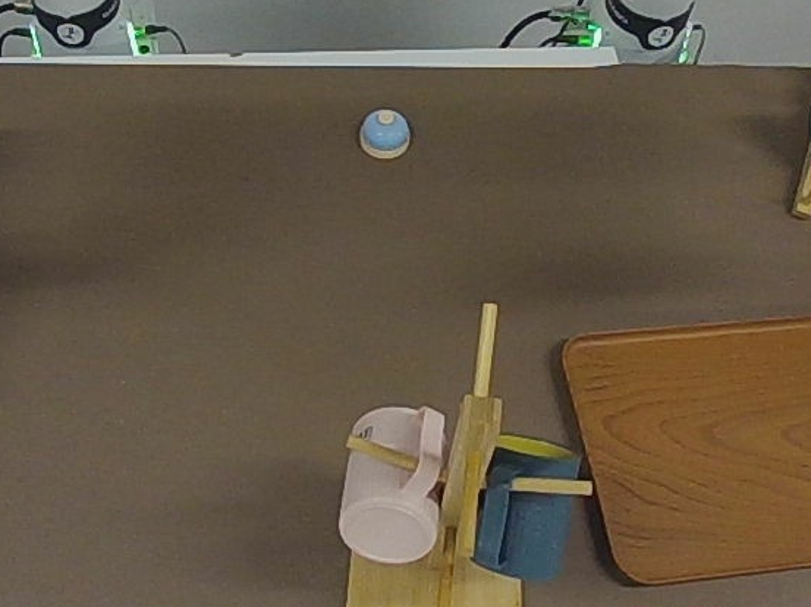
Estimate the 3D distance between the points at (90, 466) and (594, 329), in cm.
55.4
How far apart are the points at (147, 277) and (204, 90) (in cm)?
30.4
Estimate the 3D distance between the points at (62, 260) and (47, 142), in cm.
19.1
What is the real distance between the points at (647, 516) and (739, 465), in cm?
11.7
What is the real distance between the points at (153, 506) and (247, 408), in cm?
13.5
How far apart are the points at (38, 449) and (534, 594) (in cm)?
50.9
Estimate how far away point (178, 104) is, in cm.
120.2
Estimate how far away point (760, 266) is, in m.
1.057
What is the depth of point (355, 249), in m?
1.067
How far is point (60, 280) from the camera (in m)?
1.034
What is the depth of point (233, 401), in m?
0.951
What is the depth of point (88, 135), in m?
1.167
